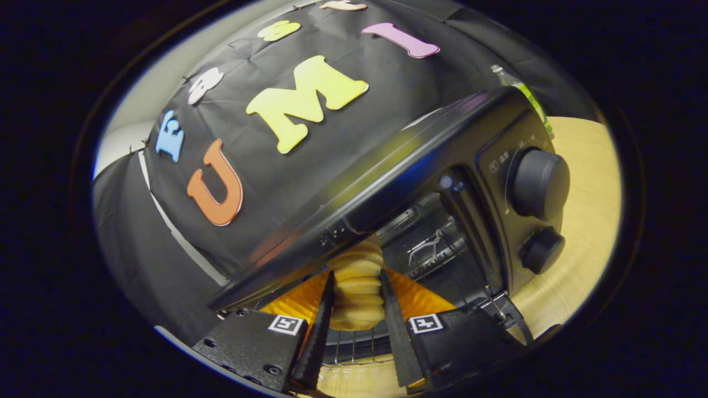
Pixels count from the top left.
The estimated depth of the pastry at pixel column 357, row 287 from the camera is 10.9 cm.
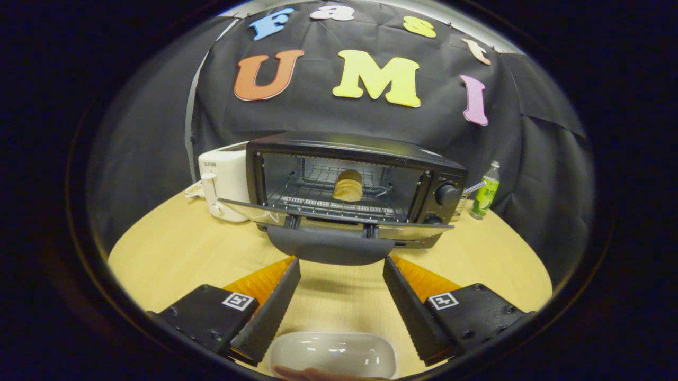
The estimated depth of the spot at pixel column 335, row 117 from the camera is 62.6 cm.
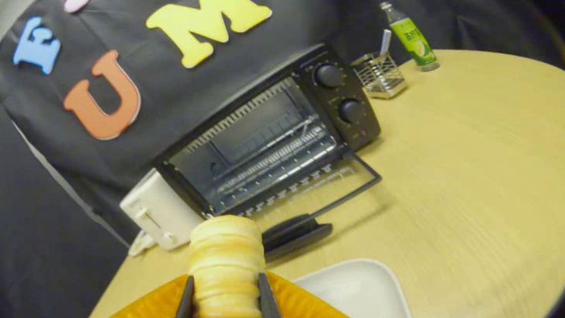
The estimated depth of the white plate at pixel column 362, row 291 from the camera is 19.2 cm.
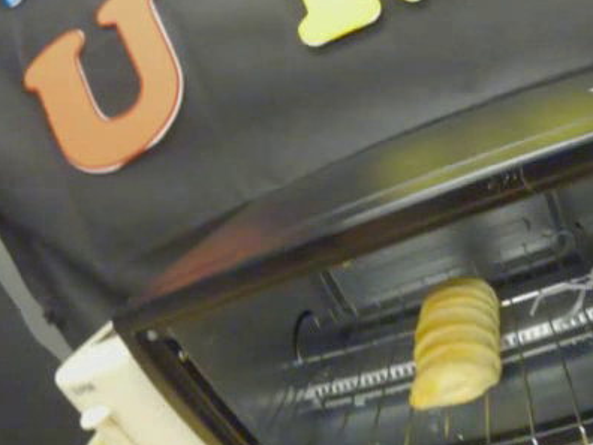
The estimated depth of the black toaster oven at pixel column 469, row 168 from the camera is 17.9 cm.
